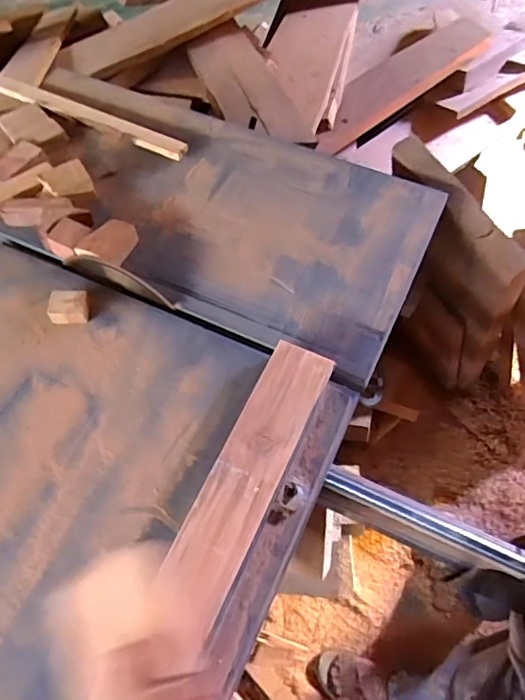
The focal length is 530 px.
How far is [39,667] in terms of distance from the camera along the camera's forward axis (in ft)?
1.926

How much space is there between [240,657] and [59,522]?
0.887 ft

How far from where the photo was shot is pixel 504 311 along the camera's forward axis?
41.33 inches

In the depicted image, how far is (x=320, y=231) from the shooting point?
2.950 feet

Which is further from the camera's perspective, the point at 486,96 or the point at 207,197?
the point at 486,96

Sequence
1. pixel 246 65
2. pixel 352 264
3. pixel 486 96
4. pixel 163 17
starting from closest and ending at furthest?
1. pixel 352 264
2. pixel 246 65
3. pixel 163 17
4. pixel 486 96

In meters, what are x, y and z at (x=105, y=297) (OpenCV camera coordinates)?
(-0.239, -0.081, 0.813)

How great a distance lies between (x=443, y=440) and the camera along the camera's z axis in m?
1.451

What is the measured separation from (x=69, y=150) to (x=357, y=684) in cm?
124.2

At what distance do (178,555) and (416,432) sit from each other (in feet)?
3.271

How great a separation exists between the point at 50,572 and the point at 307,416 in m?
0.358

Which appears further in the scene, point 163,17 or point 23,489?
point 163,17

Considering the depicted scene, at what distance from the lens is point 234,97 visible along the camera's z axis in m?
1.356

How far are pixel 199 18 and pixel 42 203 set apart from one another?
1.099 m

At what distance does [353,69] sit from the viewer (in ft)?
6.575

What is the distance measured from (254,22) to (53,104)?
1.729 meters

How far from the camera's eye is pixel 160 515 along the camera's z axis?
66.2 centimetres

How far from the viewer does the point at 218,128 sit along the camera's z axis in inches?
39.00

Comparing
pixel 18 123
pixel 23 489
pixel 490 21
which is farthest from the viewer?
pixel 490 21

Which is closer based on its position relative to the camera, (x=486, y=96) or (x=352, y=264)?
(x=352, y=264)

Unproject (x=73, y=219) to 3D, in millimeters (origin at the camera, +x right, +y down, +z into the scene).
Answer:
(-301, -208, 849)

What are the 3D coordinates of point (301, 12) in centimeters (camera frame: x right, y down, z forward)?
(13.8, -120.4, 190.2)

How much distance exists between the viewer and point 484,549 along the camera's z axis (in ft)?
2.277
